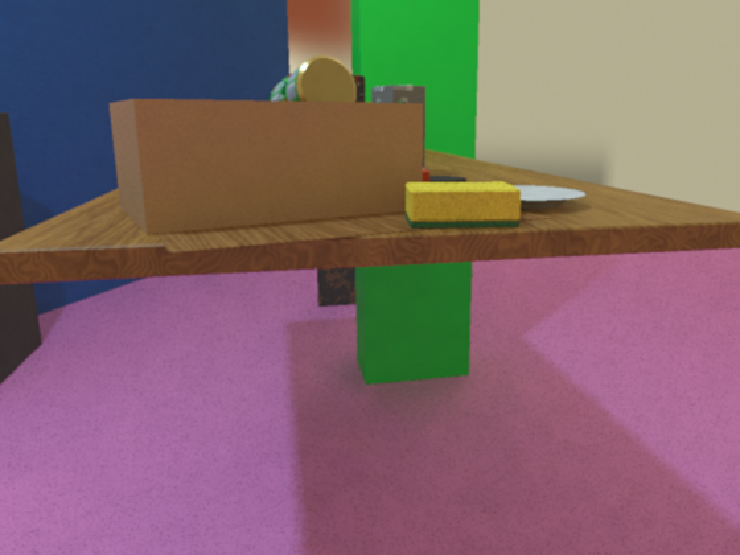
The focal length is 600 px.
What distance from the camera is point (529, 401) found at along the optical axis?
7.412 ft

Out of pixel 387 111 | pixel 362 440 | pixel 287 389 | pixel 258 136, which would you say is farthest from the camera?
pixel 287 389

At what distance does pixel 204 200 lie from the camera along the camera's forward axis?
57.9 centimetres

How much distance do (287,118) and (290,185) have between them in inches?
2.63

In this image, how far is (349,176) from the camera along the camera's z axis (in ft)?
2.114

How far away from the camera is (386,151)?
0.658 m

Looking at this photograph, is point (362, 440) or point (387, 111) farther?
point (362, 440)

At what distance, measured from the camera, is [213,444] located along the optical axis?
2.018 metres

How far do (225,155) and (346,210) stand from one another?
0.142 metres

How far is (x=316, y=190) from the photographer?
0.630 m

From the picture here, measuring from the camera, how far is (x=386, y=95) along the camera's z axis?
3.503 feet

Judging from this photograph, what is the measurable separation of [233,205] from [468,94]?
178.6 centimetres

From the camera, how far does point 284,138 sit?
0.602 metres

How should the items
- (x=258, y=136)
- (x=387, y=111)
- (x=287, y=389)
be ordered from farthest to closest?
1. (x=287, y=389)
2. (x=387, y=111)
3. (x=258, y=136)

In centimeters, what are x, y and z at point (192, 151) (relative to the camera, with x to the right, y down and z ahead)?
(-16.5, -11.7, 56.4)

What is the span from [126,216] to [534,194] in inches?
19.44

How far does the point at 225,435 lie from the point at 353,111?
5.496ft

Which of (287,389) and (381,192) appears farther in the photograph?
(287,389)

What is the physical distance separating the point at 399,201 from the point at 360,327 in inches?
72.69

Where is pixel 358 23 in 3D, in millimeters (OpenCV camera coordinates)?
(-40, -900, 2105)

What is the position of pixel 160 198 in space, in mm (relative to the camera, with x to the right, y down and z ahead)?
(-192, -72, 561)

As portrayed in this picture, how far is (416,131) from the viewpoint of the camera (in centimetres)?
67.1
